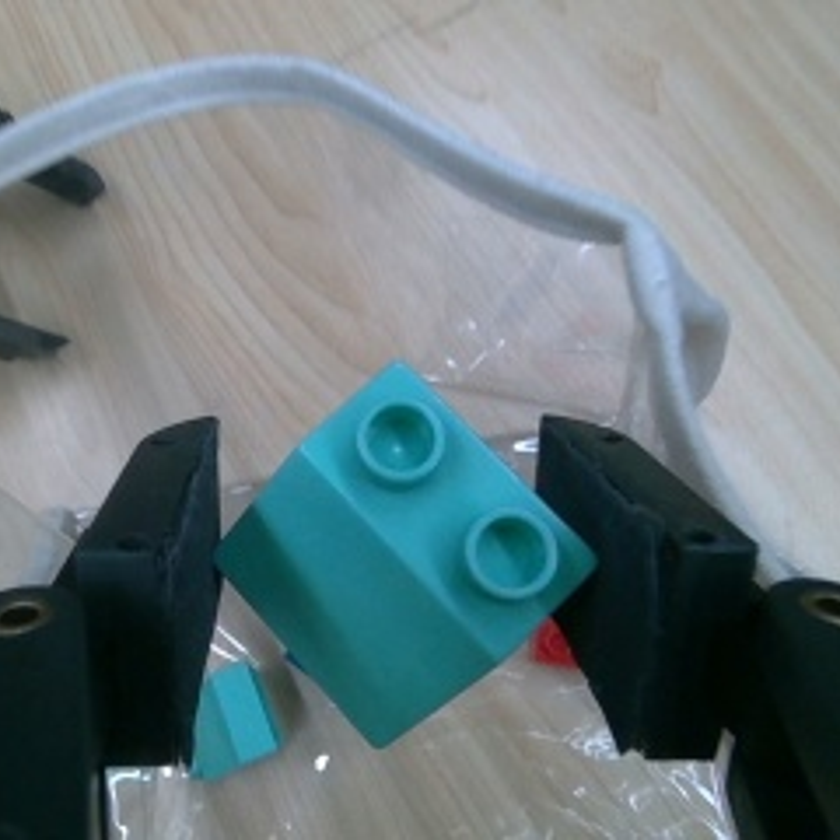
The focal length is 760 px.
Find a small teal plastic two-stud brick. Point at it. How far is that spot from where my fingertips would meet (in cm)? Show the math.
Where the fingertips would meet: at (373, 464), depth ≈ 11.2 cm
Small teal plastic two-stud brick: at (400, 558), depth ≈ 7.8 cm
Ahead = object depth - fingertip depth = 7.8 - 11.2 = -3.4 cm
Right of the fingertips ≈ 0.0 cm
Down from the fingertips ≈ 0.8 cm
Distance = √(ahead² + right² + down²) = √((-3.4)² + 0.0² + 0.8²) = 3.5 cm
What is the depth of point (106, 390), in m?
0.324
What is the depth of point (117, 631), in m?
0.070
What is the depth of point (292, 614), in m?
0.086
